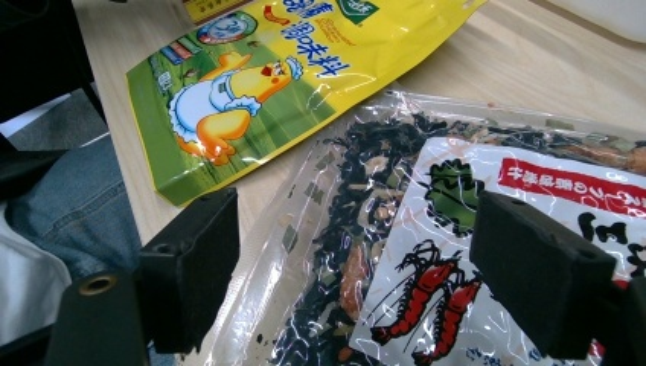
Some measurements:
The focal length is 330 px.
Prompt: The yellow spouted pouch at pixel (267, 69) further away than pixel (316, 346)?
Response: yes

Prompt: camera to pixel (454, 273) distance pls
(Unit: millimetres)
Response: 120 millimetres

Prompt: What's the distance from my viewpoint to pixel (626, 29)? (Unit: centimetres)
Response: 17.2 centimetres

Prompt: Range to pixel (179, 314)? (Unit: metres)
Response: 0.064 metres

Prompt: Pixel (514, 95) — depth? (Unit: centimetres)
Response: 17.6 centimetres

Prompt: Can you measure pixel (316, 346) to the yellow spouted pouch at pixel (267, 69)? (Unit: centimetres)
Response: 14.3 centimetres

